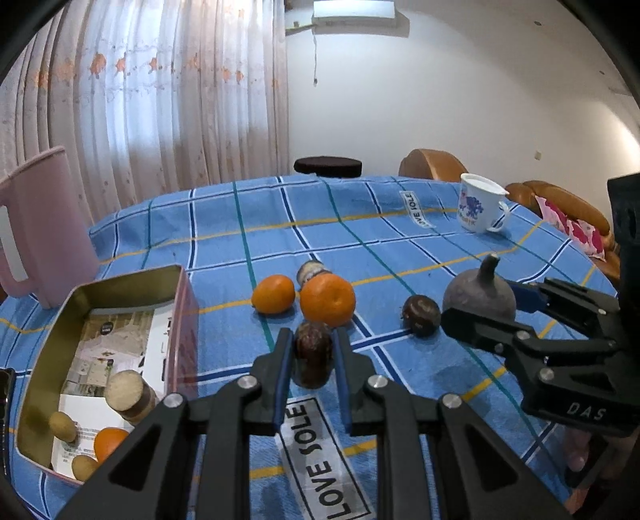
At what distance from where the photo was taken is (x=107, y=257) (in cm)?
30.4

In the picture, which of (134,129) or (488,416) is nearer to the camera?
(488,416)

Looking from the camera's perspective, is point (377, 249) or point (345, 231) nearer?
point (377, 249)

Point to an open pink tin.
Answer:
[44, 348]

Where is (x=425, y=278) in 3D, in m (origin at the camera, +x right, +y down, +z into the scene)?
(0.133, 0.005, 0.267)

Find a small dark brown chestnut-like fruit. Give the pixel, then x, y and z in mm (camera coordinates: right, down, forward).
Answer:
[312,354], at (0, 38, 112)

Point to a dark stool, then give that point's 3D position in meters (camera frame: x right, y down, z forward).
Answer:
(328, 164), at (0.133, -0.925, 1.929)

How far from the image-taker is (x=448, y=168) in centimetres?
119.8

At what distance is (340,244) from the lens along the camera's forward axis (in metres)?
0.33

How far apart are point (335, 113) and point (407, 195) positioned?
2239 mm

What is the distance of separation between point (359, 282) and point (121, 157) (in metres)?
1.13

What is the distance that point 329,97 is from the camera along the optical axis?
2013 mm

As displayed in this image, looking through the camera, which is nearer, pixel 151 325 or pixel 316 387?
pixel 316 387

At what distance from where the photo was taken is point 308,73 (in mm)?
1879

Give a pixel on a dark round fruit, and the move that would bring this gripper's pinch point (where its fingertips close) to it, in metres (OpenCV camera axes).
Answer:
(421, 314), offset (0.092, 0.000, 0.060)

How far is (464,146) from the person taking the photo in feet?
6.43

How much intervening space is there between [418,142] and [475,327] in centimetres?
260.1

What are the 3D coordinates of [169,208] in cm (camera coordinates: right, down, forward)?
(-23.6, -10.8, 34.4)

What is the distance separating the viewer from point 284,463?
0.366 feet

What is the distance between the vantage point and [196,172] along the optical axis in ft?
3.89

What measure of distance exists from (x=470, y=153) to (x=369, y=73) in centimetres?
134.1
